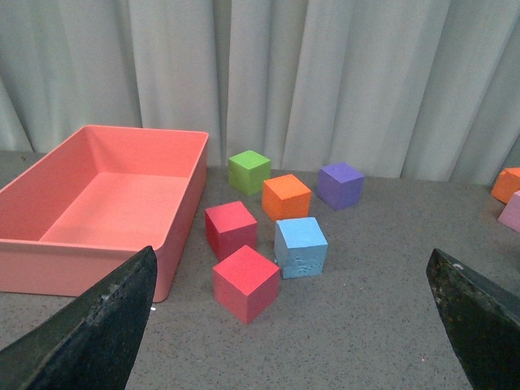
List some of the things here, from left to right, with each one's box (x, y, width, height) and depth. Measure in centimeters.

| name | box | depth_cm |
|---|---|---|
| pink plastic bin | [0, 126, 209, 176] | 60.9 |
| gray curtain | [0, 0, 520, 184] | 61.3 |
| pink cube | [205, 201, 53, 61] | 45.6 |
| pink cube | [213, 245, 67, 80] | 37.7 |
| green cube | [228, 150, 43, 46] | 60.3 |
| orange cube | [262, 174, 49, 47] | 52.6 |
| blue cube | [275, 217, 53, 62] | 43.0 |
| purple cube | [317, 162, 47, 48] | 57.6 |
| orange cube | [491, 167, 29, 37] | 64.7 |
| pink cube | [498, 191, 22, 41] | 59.5 |

